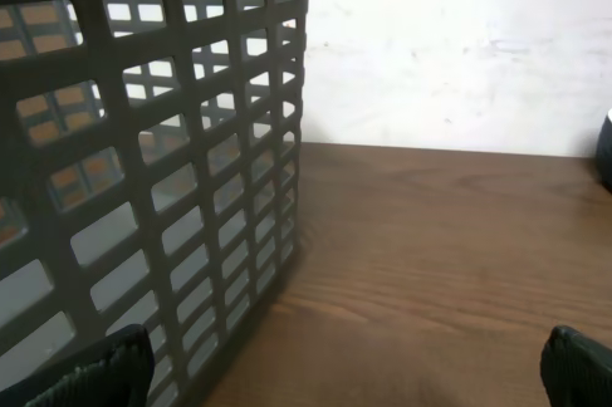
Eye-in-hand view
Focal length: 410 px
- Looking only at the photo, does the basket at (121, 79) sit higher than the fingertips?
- yes
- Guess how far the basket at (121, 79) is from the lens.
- 5.4 inches
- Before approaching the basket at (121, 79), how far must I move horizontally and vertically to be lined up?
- left 2.9 inches; up 2.0 inches
